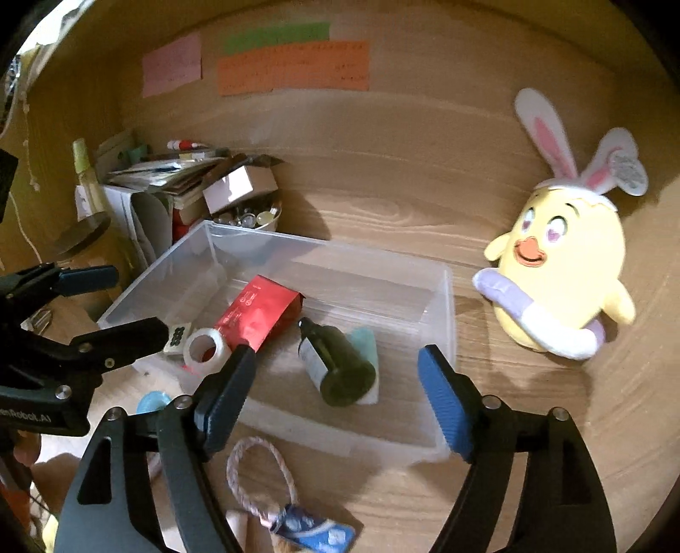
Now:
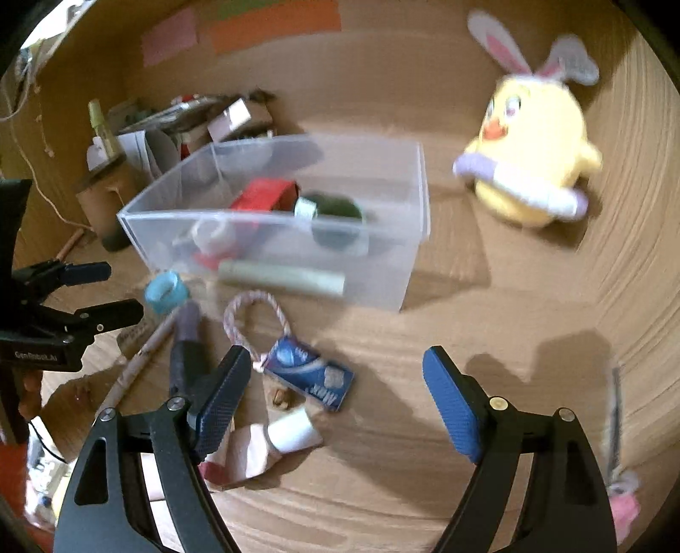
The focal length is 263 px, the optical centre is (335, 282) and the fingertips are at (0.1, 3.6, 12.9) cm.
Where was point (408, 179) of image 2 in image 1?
[427, 299]
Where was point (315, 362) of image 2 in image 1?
[320, 526]
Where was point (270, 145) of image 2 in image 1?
[273, 236]
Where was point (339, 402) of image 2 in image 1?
out of view
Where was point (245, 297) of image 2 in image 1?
[246, 443]
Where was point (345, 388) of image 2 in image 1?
[346, 543]
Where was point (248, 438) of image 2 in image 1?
out of view
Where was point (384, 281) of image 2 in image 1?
[392, 447]
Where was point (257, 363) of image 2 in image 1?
[266, 522]
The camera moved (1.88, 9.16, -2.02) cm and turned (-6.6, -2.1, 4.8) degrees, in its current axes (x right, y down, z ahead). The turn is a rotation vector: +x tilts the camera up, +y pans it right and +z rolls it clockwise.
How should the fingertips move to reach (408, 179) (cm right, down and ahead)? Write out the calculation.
Same point in image 1: (427, 299)
Lens distortion: too large to triangulate
Depth by eye ≈ 25.9 cm
Right of the camera ≈ 7.8 cm
Down from the camera ≈ -11.0 cm
Offset = (right, down, depth) - fingertips = (7.8, -11.0, 25.9) - (0.1, 3.6, 12.9) = (7.7, -14.6, 13.0) cm
Between the fingers? no
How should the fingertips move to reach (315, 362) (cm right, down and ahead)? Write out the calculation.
Same point in image 1: (320, 526)
Lens distortion: too large to triangulate
Depth by eye ≈ 14.7 cm
Right of the camera ≈ -1.2 cm
Down from the camera ≈ 4.6 cm
Offset = (right, down, depth) - fingertips = (-1.2, 4.6, 14.7) - (0.1, 3.6, 12.9) = (-1.3, 1.0, 1.8) cm
Between the fingers? maybe
